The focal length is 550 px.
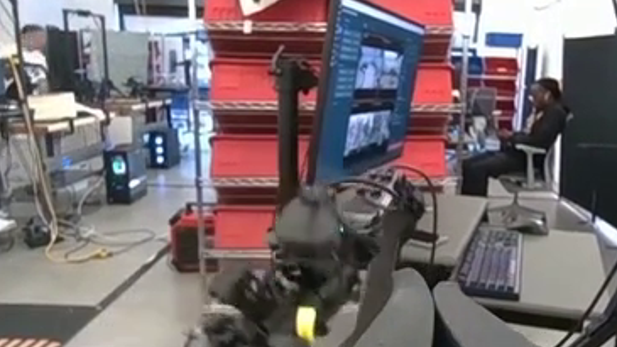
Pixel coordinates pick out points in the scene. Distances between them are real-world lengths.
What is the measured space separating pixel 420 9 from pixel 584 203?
88.58 inches

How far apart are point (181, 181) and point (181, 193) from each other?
1.100ft

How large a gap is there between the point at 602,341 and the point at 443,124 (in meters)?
1.795

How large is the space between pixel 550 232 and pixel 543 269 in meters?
0.309

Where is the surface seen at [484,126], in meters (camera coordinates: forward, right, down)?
(4.223, 1.393, -0.375)

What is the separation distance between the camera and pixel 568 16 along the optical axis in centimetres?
452.3

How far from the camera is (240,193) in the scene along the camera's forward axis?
253.1 centimetres

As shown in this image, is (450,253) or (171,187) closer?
(450,253)

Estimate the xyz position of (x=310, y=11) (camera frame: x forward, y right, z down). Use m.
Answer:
(2.308, 0.017, -0.660)

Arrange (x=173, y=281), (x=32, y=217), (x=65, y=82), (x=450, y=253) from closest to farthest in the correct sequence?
1. (x=450, y=253)
2. (x=173, y=281)
3. (x=32, y=217)
4. (x=65, y=82)

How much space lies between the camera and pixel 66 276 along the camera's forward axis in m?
3.388

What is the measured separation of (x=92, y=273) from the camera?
3411 millimetres

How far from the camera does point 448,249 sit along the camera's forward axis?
116.4cm

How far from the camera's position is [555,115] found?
12.160 feet

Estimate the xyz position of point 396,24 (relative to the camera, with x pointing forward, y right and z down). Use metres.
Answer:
(1.398, 0.226, -0.375)

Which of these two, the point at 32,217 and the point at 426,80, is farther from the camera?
the point at 32,217

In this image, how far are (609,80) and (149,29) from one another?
13.168 ft

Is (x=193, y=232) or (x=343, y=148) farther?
(x=193, y=232)

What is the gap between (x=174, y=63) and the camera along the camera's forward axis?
17.678 ft

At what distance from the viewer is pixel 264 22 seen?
7.559 feet

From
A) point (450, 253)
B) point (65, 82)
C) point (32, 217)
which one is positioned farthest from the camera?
point (65, 82)

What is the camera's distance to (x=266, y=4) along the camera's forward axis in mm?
2258

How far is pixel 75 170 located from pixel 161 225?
84.1 centimetres
